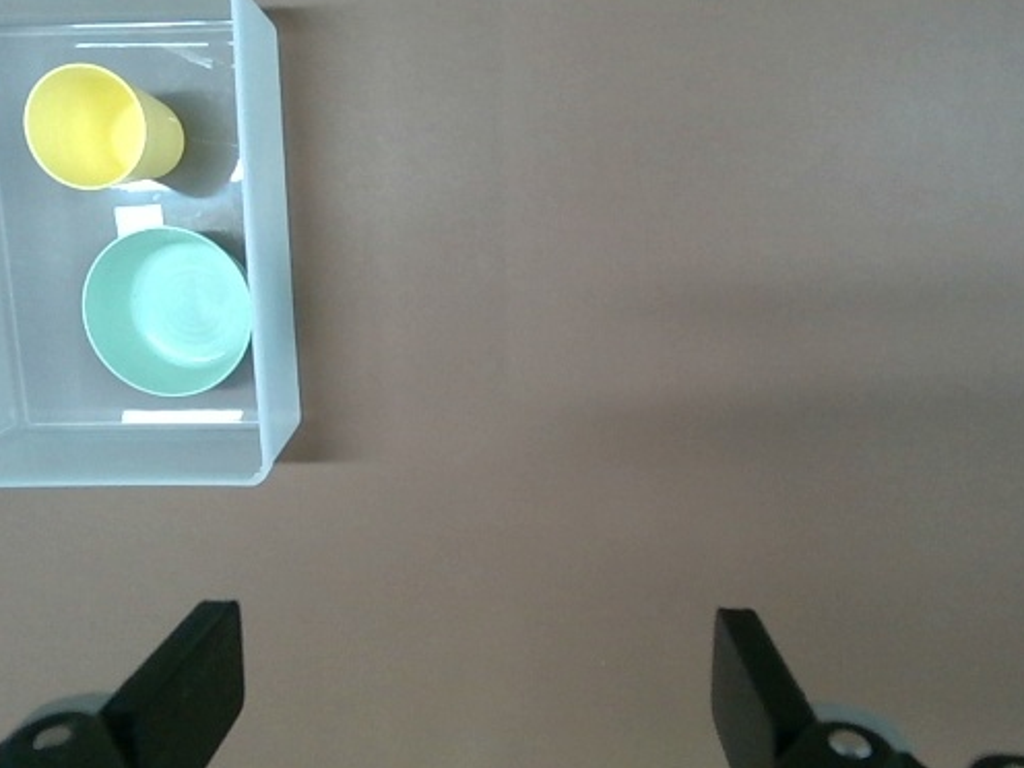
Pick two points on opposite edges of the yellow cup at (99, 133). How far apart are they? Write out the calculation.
True span ≈ 8.0 cm
Edge pixels: (68, 184), (130, 84)
Apparent span = √((130 − 68)² + (184 − 84)²) = 118 px
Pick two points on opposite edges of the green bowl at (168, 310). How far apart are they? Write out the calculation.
True span ≈ 11.9 cm
Edge pixels: (167, 228), (167, 395)
Apparent span = 395 − 228 = 167 px
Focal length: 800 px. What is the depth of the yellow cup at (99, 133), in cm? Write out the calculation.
Depth = focal length × true span ÷ apparent span = 800 × 8.0 ÷ 118 = 54.2 cm
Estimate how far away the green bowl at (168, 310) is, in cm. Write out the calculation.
Depth = focal length × true span ÷ apparent span = 800 × 11.9 ÷ 167 = 57.0 cm
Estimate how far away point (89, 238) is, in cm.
59.3
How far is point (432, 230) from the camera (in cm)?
58.8
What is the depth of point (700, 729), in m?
0.65
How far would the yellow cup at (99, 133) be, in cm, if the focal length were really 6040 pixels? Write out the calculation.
Depth = focal length × true span ÷ apparent span = 6040 × 8.0 ÷ 118 = 409.5 cm
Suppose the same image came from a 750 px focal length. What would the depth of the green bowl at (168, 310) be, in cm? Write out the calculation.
Depth = focal length × true span ÷ apparent span = 750 × 11.9 ÷ 167 = 53.4 cm
